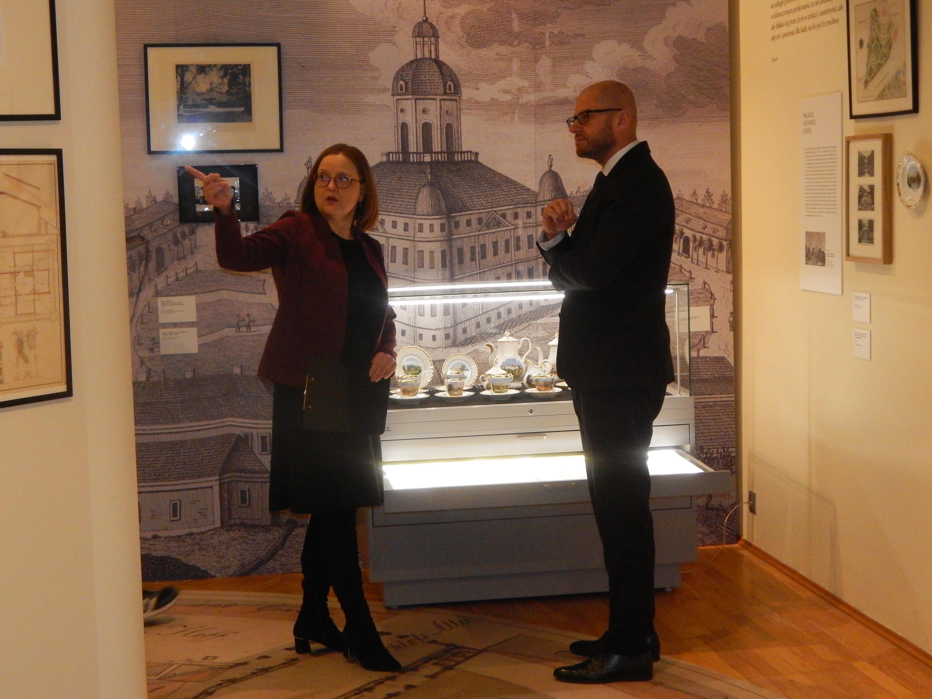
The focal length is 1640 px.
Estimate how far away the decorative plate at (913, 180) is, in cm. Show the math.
Edge pixels: (911, 153), (911, 208)
Actual size ≈ 17.1 cm
Apparent size = 208 - 153 = 55 px
Distance = focal length · actual size / apparent size = 1640 · 17.1 / 55 = 509.9 cm
